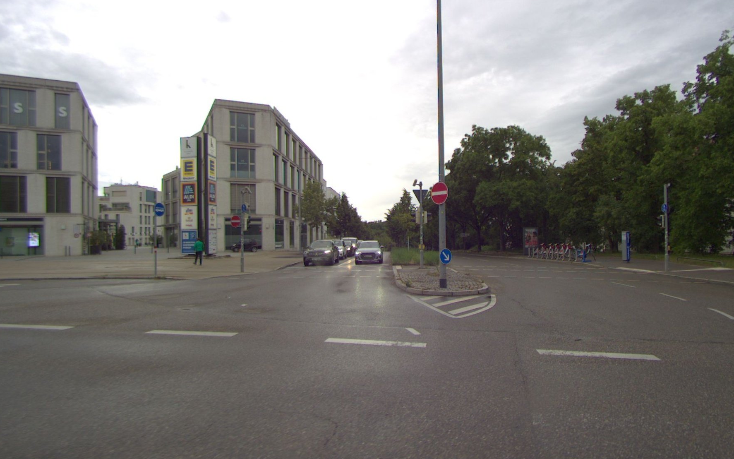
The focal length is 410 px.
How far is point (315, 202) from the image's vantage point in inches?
1767

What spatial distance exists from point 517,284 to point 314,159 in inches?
2745

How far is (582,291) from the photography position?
1086 centimetres

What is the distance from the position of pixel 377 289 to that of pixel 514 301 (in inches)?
143

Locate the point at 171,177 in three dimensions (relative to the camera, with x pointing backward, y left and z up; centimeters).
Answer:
(-7033, 3316, 844)

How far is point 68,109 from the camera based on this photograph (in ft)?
135

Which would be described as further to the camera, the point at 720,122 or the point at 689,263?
the point at 720,122

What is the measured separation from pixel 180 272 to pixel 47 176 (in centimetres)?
3277

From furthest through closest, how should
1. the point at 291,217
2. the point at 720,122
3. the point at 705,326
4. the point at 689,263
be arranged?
the point at 291,217
the point at 720,122
the point at 689,263
the point at 705,326

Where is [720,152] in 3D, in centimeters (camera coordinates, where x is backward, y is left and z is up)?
(-2159, -1937, 408)

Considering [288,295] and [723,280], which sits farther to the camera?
[723,280]

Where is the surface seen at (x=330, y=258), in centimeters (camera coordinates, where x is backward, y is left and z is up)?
(-2643, 231, -176)

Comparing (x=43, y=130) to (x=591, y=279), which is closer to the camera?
(x=591, y=279)

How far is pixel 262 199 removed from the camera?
47.9 meters

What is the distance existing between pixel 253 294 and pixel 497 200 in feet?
118

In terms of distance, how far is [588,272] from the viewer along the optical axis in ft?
53.8

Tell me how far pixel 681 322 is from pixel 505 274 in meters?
8.04

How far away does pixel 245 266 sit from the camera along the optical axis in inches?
870

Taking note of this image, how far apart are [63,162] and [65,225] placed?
232 inches

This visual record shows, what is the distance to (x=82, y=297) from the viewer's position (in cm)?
1062

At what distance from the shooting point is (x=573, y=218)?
1470 inches

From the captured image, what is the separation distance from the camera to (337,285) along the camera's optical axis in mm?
12491

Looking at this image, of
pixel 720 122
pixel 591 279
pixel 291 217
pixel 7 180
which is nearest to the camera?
pixel 591 279
